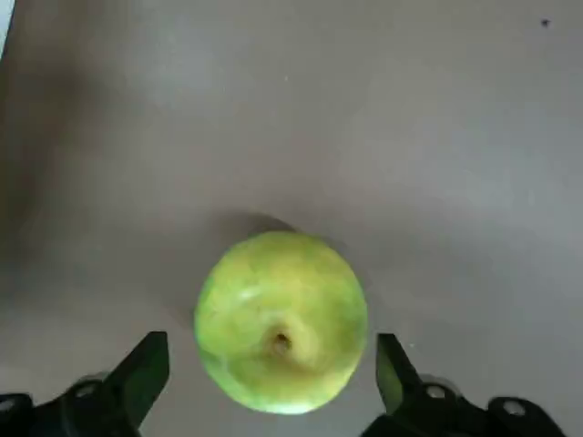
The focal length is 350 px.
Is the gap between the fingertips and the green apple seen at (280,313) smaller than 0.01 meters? no
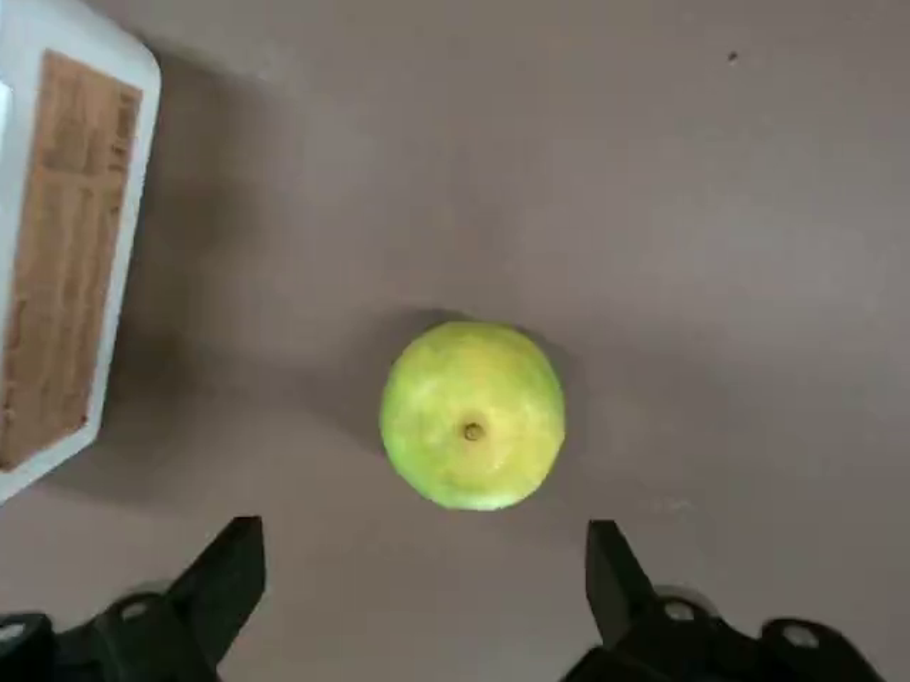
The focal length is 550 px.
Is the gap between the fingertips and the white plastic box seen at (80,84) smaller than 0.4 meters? yes
